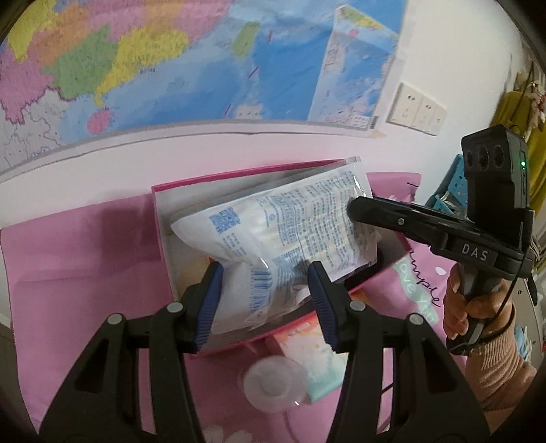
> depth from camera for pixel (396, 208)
Around 12.6 cm
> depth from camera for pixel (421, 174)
Around 52.5 cm
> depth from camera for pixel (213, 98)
Around 20.9 cm
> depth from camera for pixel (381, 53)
Around 21.0 cm
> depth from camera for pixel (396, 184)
Around 45.8 cm
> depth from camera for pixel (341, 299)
Around 8.2 cm
